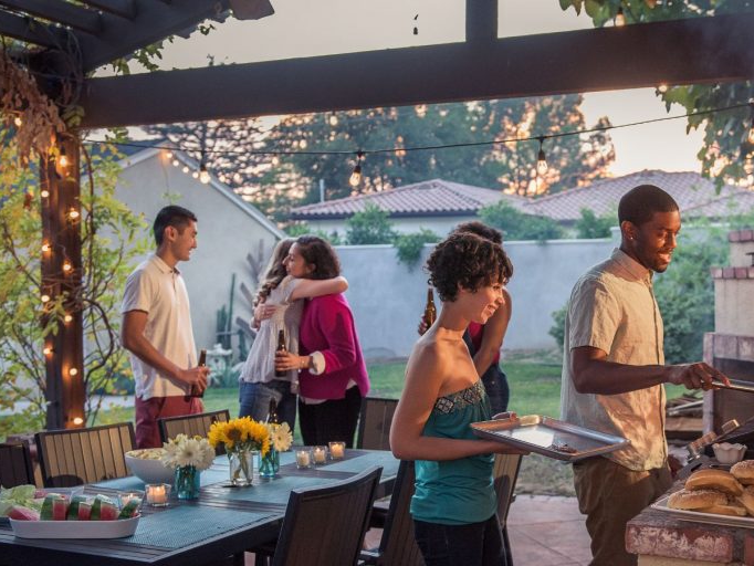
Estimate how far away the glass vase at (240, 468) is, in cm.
369.5
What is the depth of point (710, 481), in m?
2.117
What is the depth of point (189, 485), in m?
3.430
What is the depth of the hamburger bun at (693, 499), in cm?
204.9
